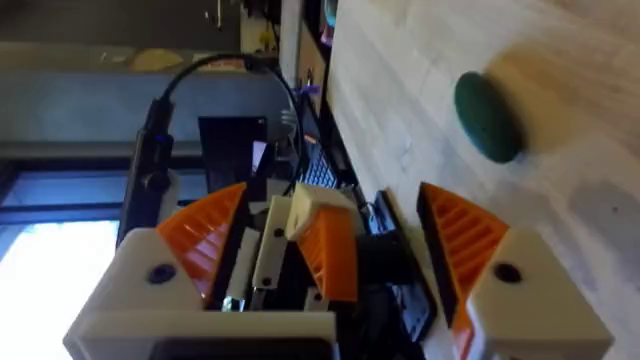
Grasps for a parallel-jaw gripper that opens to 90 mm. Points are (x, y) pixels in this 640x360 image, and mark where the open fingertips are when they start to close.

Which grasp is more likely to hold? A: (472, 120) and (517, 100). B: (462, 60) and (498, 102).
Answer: A

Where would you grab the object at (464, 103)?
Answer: [[471, 147], [530, 88]]

